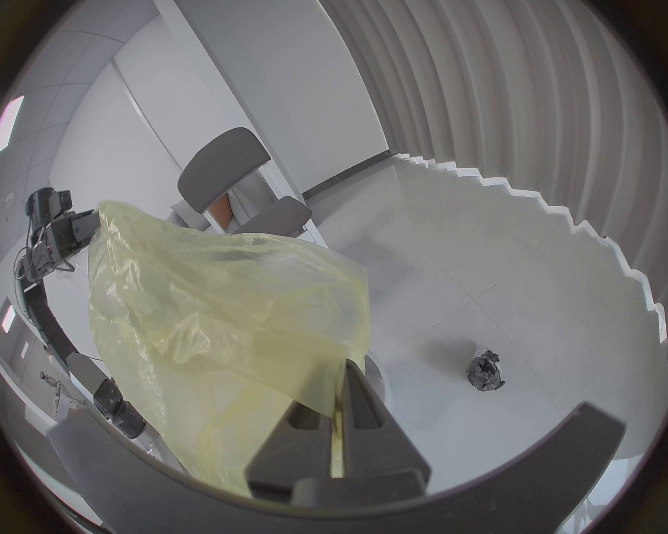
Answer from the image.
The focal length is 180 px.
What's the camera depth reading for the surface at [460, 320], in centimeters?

About 50.9 centimeters from the camera.

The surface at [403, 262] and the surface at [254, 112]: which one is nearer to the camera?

The surface at [403, 262] is closest.

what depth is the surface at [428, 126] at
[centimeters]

The surface at [428, 126] sits about 108.7 centimeters away.

